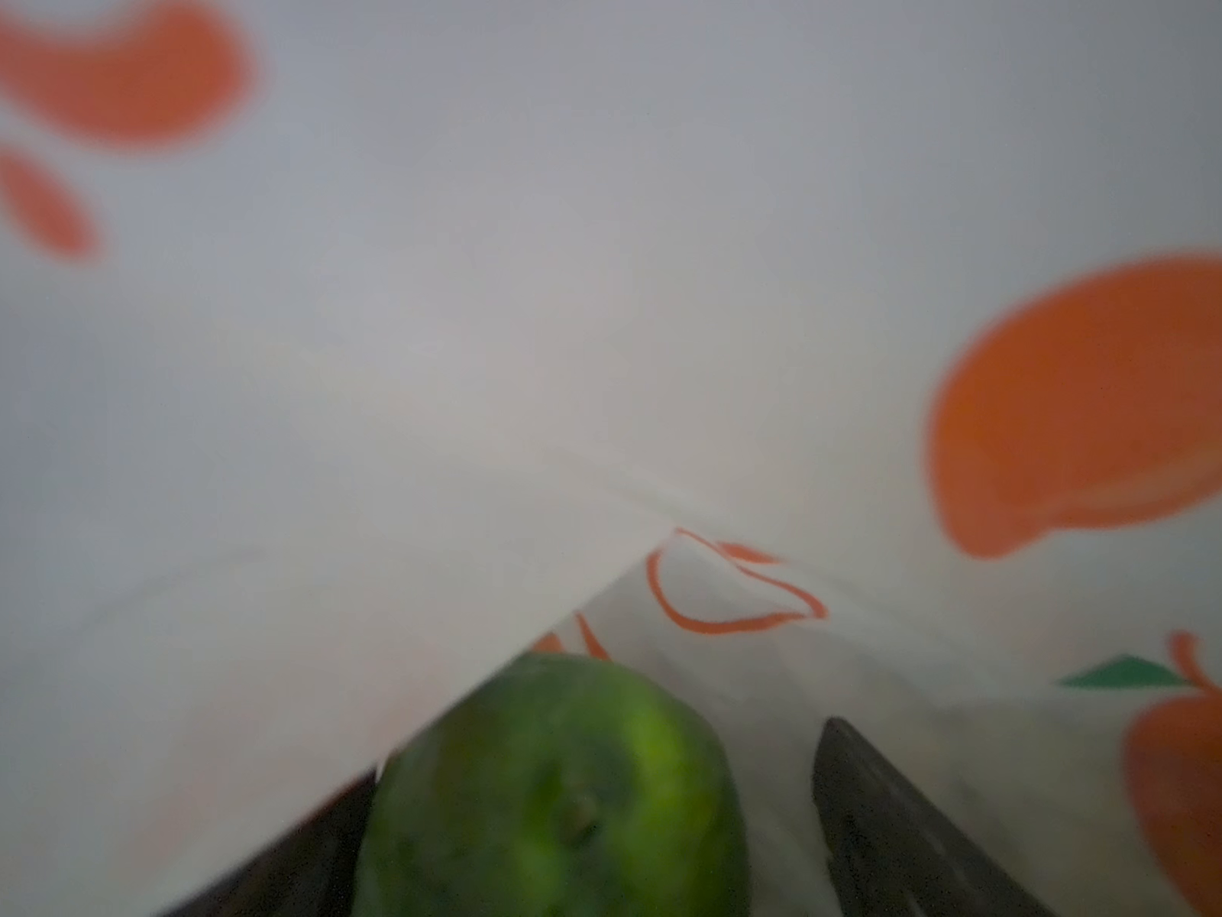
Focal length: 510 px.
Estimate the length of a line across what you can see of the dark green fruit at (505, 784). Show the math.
True span: about 5.7 cm
Edge pixels: (379, 784), (735, 784)
Apparent span = 735 - 379 = 356 px
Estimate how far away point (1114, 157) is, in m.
0.110
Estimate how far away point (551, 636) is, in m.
0.137
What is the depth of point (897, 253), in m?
0.124
